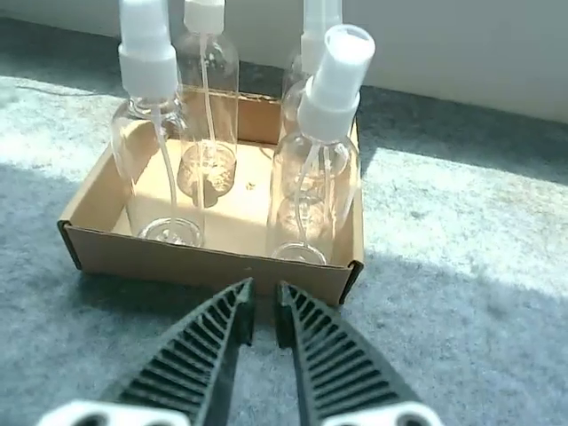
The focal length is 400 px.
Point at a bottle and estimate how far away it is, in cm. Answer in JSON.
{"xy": [314, 177], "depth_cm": 17.9}
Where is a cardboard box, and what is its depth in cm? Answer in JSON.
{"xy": [101, 244], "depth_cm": 20.1}
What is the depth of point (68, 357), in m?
0.19
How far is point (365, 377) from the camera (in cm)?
8.8
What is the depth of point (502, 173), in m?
0.34
